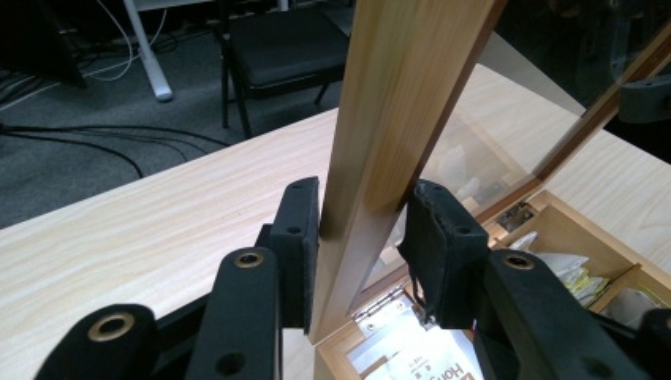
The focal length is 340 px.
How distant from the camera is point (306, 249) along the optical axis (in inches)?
3.03

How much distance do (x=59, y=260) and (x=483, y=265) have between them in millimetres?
357

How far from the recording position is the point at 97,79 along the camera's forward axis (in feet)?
5.27

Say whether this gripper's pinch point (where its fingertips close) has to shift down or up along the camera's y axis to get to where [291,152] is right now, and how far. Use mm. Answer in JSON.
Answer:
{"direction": "up", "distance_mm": 52}

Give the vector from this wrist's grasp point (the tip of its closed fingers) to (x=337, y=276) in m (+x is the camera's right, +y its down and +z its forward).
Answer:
(-0.009, 0.022, 0.003)

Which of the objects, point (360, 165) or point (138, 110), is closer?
point (360, 165)

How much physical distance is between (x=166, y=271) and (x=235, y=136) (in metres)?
1.16

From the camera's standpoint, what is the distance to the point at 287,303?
0.08 metres

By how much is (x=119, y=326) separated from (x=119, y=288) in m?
0.28

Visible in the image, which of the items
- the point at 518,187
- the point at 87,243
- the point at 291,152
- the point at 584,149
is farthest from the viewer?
the point at 584,149

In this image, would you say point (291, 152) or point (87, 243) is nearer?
point (87, 243)

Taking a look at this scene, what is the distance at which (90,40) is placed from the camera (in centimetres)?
174.8

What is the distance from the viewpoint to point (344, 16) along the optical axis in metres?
2.10

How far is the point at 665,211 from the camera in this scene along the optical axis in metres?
0.38

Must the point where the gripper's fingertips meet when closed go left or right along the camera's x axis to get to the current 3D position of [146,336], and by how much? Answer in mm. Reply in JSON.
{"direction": "left", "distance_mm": 40}

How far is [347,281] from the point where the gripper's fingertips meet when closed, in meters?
0.03

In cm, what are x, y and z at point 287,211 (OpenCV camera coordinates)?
(-1.2, 0.5, 8.7)

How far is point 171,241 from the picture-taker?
0.32 metres

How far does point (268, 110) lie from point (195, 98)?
0.34 meters

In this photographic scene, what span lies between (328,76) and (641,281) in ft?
2.97

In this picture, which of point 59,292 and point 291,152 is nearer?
point 59,292

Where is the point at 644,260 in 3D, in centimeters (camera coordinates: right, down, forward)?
(21.9, 5.0, 24.1)

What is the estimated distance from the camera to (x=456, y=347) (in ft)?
0.65

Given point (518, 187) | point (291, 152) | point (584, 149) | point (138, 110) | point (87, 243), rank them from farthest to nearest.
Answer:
1. point (138, 110)
2. point (584, 149)
3. point (291, 152)
4. point (87, 243)
5. point (518, 187)

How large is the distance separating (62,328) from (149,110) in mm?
1423

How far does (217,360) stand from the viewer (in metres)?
0.05

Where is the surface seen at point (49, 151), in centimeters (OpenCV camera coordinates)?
(-106.6, -14.5, 127.0)
